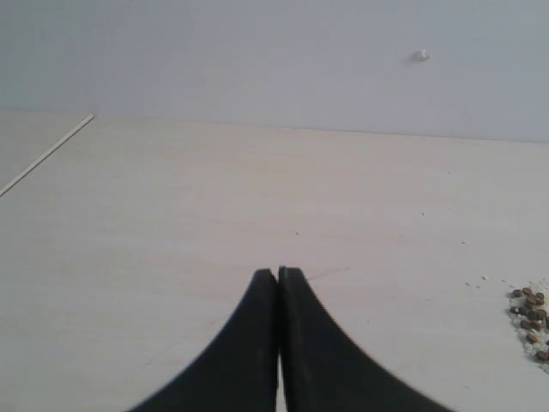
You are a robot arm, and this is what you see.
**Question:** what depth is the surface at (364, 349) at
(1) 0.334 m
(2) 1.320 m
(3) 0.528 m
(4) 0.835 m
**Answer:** 1

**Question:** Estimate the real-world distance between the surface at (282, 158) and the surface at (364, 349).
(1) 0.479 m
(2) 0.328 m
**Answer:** 2

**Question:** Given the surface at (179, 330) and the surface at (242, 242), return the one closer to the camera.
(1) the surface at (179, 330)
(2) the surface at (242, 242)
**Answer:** 1

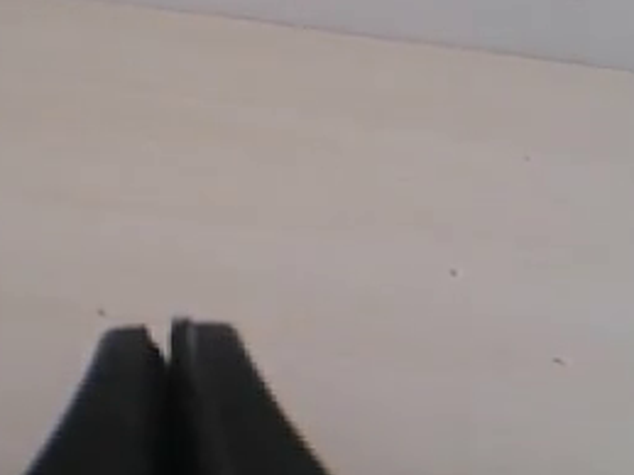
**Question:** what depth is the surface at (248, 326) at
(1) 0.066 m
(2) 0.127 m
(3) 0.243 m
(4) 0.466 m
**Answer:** 4

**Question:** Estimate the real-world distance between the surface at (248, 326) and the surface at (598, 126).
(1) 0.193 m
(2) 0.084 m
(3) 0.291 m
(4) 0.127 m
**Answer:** 3

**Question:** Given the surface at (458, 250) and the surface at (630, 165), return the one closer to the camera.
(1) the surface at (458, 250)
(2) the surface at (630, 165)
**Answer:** 1

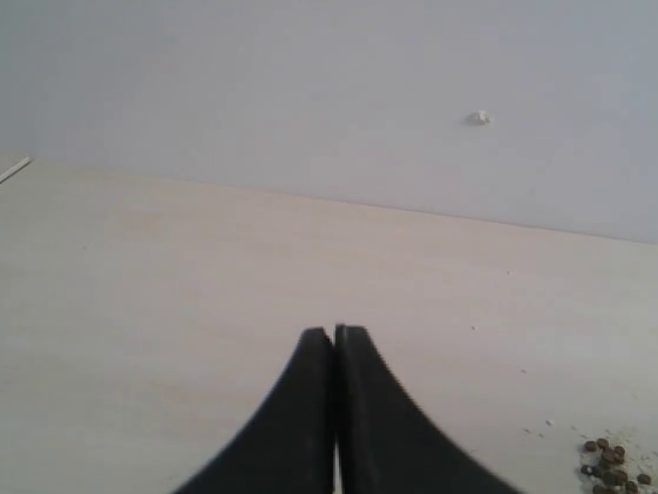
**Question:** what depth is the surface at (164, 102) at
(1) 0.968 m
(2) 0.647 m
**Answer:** 2

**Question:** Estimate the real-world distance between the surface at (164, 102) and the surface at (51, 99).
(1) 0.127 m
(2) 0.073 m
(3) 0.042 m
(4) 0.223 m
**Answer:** 1

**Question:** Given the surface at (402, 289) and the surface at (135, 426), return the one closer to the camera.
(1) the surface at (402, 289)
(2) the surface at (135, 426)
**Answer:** 2

